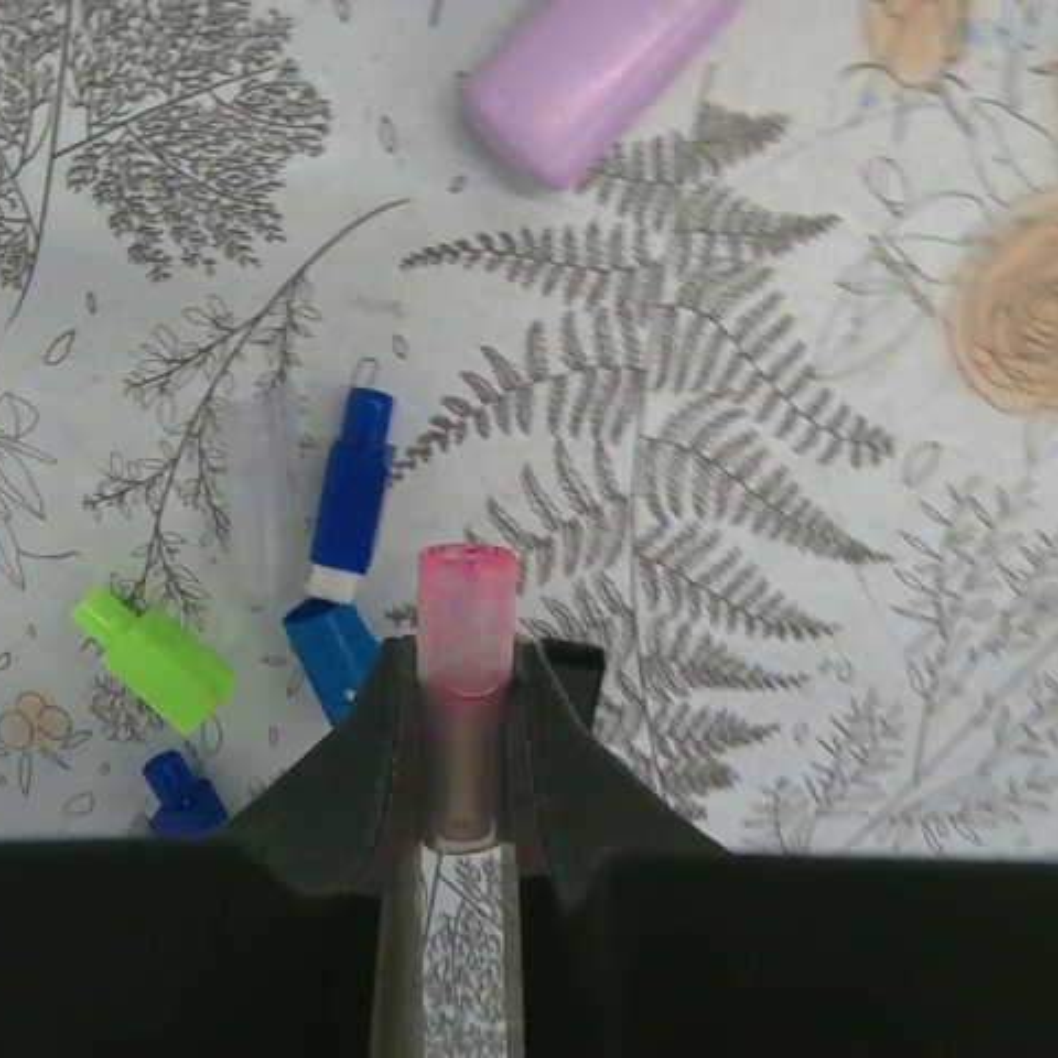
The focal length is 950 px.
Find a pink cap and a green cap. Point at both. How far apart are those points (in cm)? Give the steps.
Pink cap: at (466, 598), depth ≈ 11.4 cm
Green cap: at (150, 657), depth ≈ 19.2 cm
Difference across the image ≈ 6.8 cm
Depth difference = 19.2 − 11.4 = 7.8 cm
Straight-line distance = √(difference across the image² + depth difference²) = √(6.8² + 7.8²) = 10.3 cm
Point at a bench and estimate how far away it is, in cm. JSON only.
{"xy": [981, 772], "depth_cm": 20.6}
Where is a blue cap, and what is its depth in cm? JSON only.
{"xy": [351, 492], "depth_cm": 17.8}
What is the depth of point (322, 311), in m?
0.178
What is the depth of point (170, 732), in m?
0.211
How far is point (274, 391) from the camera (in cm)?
18.1
